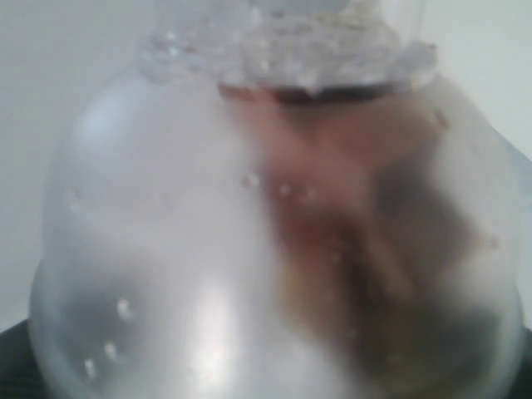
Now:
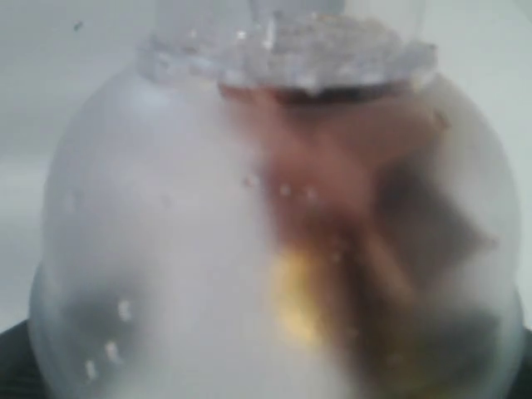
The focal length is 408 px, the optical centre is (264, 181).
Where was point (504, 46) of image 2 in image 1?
out of view
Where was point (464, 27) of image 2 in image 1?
out of view
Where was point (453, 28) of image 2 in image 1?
out of view
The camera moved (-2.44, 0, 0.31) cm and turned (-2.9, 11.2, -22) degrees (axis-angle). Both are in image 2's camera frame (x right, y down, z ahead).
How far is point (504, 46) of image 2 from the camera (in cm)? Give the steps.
Same point in image 1: out of view, so can't triangulate
Depth by eye ≈ 32.2 cm
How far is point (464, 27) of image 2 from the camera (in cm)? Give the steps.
Same point in image 1: out of view, so can't triangulate
Depth by eye ≈ 35.1 cm
